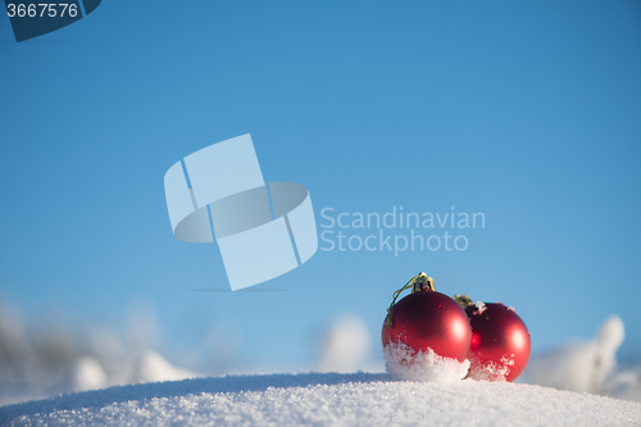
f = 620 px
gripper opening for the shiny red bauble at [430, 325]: 2.3 in
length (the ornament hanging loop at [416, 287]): 1.8 in
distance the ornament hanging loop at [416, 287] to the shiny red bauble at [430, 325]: 1.9 in
